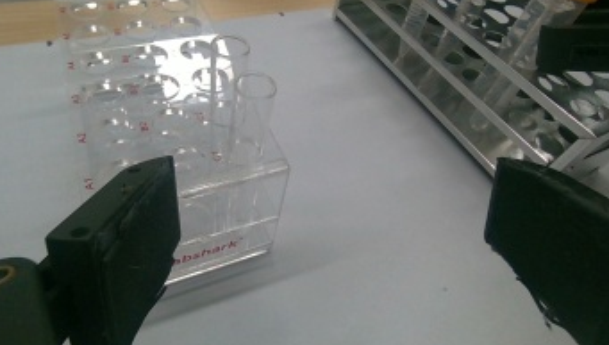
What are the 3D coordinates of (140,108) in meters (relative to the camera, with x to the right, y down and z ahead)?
(-0.073, -0.029, 0.169)

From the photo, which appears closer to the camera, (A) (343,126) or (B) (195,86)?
(B) (195,86)

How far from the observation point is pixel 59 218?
8.01 inches

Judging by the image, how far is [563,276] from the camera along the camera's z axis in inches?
3.03

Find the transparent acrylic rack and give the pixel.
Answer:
(156, 136)

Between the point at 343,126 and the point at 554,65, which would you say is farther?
the point at 343,126

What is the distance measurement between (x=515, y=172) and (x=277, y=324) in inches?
5.46

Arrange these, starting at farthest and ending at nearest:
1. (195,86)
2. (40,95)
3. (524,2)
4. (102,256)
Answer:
(524,2)
(40,95)
(195,86)
(102,256)

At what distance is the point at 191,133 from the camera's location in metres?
0.165

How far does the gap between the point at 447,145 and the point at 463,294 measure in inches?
4.62

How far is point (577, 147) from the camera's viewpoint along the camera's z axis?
217mm

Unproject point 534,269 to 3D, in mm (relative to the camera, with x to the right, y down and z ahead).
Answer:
(50, 21, 84)

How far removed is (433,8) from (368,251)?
180mm

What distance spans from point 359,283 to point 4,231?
0.188m

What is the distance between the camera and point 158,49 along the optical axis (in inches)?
7.75

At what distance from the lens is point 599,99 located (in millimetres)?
231

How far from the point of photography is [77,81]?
0.565 ft

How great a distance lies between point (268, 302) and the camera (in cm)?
19.6
